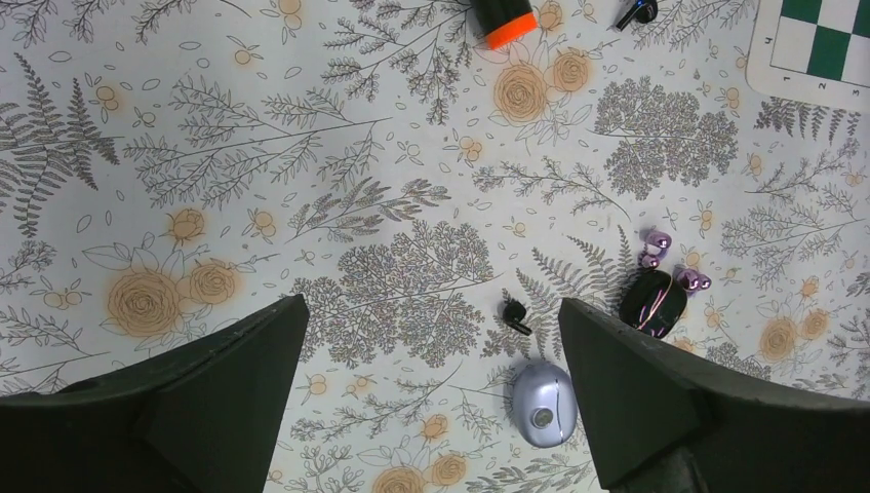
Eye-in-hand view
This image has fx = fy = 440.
1. how far is the black bud near (515,315) off the gripper centerline, left or right?
A. left by 5.9 cm
B. right by 5.9 cm
B
2. how far is the grey-blue case near (543,403) off the gripper centerline, left or right?
A. left by 7.9 cm
B. right by 7.9 cm
B
3. how far is the floral cloth near (307,153) off the gripper centerline, left or right?
A. right by 8.0 cm
B. left by 8.0 cm
B
4. how far is the black case near (653,302) off the gripper centerline, left or right?
A. left by 16.5 cm
B. right by 16.5 cm
B
5. Along the gripper's pointing direction, would the black bud near (515,315) lie beyond a 19 cm advance?
A. No
B. Yes
A
